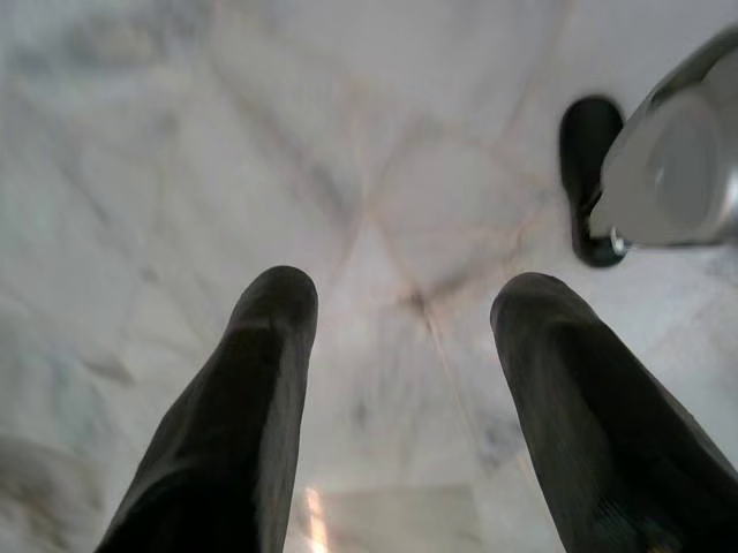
Looking at the spot at pixel (690, 354) and the spot at pixel (570, 312), what sits nearer the lens is the spot at pixel (570, 312).
From the spot at pixel (393, 239) to the spot at pixel (570, 312) it is 543 millimeters.
Given the spot at pixel (489, 467) and the spot at pixel (87, 421), the farther one from the lens is the spot at pixel (87, 421).
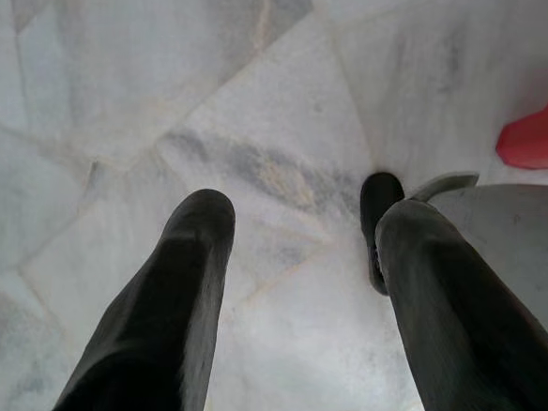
Looking at the spot at pixel (33, 188) and the spot at pixel (272, 20), what sits nearer the lens is the spot at pixel (272, 20).
From the spot at pixel (305, 324) to the spot at pixel (272, 20) it is 505 millimeters.
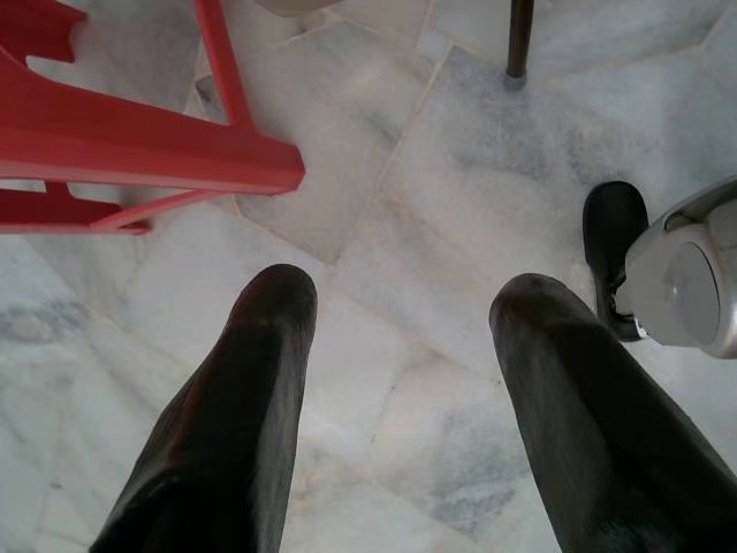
Looking at the spot at pixel (174, 265) and the spot at pixel (289, 77), what sits nearer the lens is the spot at pixel (289, 77).
From the spot at pixel (425, 227) to the spot at pixel (361, 46) it is 248 millimeters.
